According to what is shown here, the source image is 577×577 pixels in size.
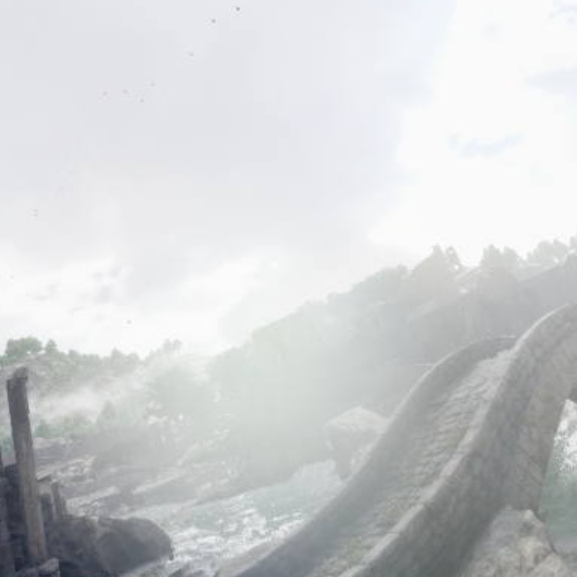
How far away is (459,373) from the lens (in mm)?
14828

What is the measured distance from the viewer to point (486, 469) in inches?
361

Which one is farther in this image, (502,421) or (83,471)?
(83,471)

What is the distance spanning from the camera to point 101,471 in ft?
269

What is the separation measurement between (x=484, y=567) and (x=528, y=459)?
3.35 m

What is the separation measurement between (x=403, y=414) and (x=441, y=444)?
2.02m

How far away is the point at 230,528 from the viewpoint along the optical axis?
83.7ft

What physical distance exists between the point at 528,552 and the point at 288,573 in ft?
19.0

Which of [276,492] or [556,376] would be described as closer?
[556,376]

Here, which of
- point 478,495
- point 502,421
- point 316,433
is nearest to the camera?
point 478,495

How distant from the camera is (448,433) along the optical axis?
454 inches

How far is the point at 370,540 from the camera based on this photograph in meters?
10.0

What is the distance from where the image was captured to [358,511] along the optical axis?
1159 cm

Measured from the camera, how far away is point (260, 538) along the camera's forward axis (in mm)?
20732

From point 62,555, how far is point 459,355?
1407cm

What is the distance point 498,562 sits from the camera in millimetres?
7023

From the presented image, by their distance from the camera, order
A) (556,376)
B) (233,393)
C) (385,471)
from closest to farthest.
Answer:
1. (556,376)
2. (385,471)
3. (233,393)

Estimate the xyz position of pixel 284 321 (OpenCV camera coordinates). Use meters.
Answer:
(0.02, 3.35, 50.77)

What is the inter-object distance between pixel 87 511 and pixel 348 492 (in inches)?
1941

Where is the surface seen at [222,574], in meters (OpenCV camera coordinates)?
(-1.38, 6.66, 12.04)

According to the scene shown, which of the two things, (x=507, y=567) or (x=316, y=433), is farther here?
(x=316, y=433)

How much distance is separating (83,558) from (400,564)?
1325cm

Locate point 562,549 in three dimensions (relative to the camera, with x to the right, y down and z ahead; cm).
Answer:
(474, 448, 788)
